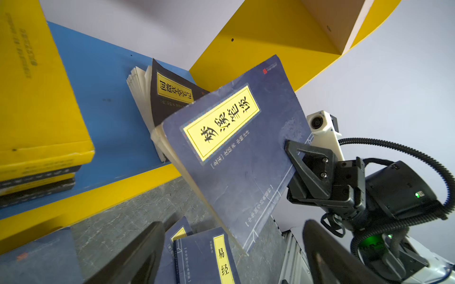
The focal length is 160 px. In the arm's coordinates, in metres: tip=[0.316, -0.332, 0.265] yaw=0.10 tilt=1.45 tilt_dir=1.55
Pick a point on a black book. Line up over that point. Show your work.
Black book: at (163, 92)
Spot straight below the gripper: (141, 274)
Error right in the picture ≈ -0.075 m (as if seen from straight overhead; perspective puts the point's pixel right of the landing spot)
Error up in the picture ≈ 0.183 m
Picture right, in the arm's axes = (cos(yaw), sin(yaw)) = (cos(0.10), sin(0.10)) = (0.995, 0.100)
Picture up, in the arm's axes = (-sin(yaw), cos(yaw)) = (-0.100, 0.995)
Move = error right × picture right + error up × picture up = -0.075 × (0.995, 0.100) + 0.183 × (-0.100, 0.995) = (-0.093, 0.175) m
Target = tip + move = (0.316, -0.332) + (-0.093, 0.175) = (0.223, -0.157) m
Length of the move = √((-0.093)² + 0.175²) = 0.198 m
Already lined up (within 0.02 m)? 0.198 ≥ 0.02, so no
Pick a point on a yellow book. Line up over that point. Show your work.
Yellow book: at (45, 141)
Spot straight below the gripper: (141, 274)
Error right in the picture ≈ -0.105 m
Error up in the picture ≈ 0.027 m
Picture right, in the arm's axes = (cos(yaw), sin(yaw)) = (cos(0.10), sin(0.10)) = (0.995, 0.100)
Picture up, in the arm's axes = (-sin(yaw), cos(yaw)) = (-0.100, 0.995)
Move = error right × picture right + error up × picture up = -0.105 × (0.995, 0.100) + 0.027 × (-0.100, 0.995) = (-0.107, 0.016) m
Target = tip + move = (0.316, -0.332) + (-0.107, 0.016) = (0.209, -0.316) m
Length of the move = √((-0.107)² + 0.016²) = 0.108 m
Already lined up (within 0.02 m)? 0.108 ≥ 0.02, so no
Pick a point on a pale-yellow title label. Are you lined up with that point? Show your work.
Pale-yellow title label: at (211, 130)
Spot straight below the gripper: (141, 274)
Error right in the picture ≈ -0.029 m (as if seen from straight overhead; perspective puts the point's pixel right of the landing spot)
Error up in the picture ≈ 0.058 m
Picture right, in the arm's axes = (cos(yaw), sin(yaw)) = (cos(0.10), sin(0.10)) = (0.995, 0.100)
Picture up, in the arm's axes = (-sin(yaw), cos(yaw)) = (-0.100, 0.995)
Move = error right × picture right + error up × picture up = -0.029 × (0.995, 0.100) + 0.058 × (-0.100, 0.995) = (-0.035, 0.055) m
Target = tip + move = (0.316, -0.332) + (-0.035, 0.055) = (0.281, -0.277) m
Length of the move = √((-0.035)² + 0.055²) = 0.065 m
Lined up (within 0.02 m)? 0.065 ≥ 0.02, so no
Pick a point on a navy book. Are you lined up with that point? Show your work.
Navy book: at (221, 139)
Spot straight below the gripper: (141, 274)
Error right in the picture ≈ -0.018 m (as if seen from straight overhead; perspective puts the point's pixel right of the landing spot)
Error up in the picture ≈ 0.059 m
Picture right, in the arm's axes = (cos(yaw), sin(yaw)) = (cos(0.10), sin(0.10)) = (0.995, 0.100)
Picture up, in the arm's axes = (-sin(yaw), cos(yaw)) = (-0.100, 0.995)
Move = error right × picture right + error up × picture up = -0.018 × (0.995, 0.100) + 0.059 × (-0.100, 0.995) = (-0.024, 0.057) m
Target = tip + move = (0.316, -0.332) + (-0.024, 0.057) = (0.292, -0.275) m
Length of the move = √((-0.024)² + 0.057²) = 0.062 m
Lined up (within 0.02 m)? 0.062 ≥ 0.02, so no
